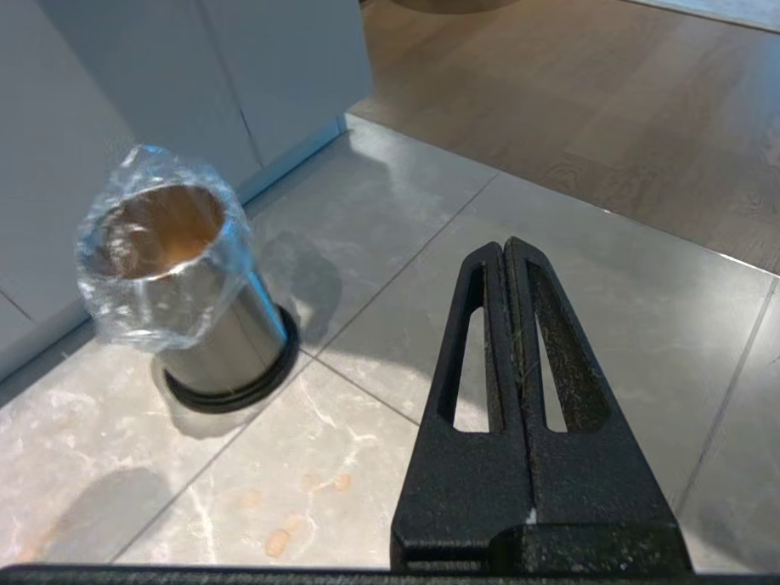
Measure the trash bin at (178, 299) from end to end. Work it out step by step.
Real span ≈ 36.9 cm
Endpoints: (128, 155), (212, 394)
Span in the image = sqrt((212 - 128)^2 + (394 - 155)^2) = 253 px
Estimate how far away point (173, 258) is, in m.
0.821
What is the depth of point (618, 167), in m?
1.219
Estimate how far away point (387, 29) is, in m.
1.692
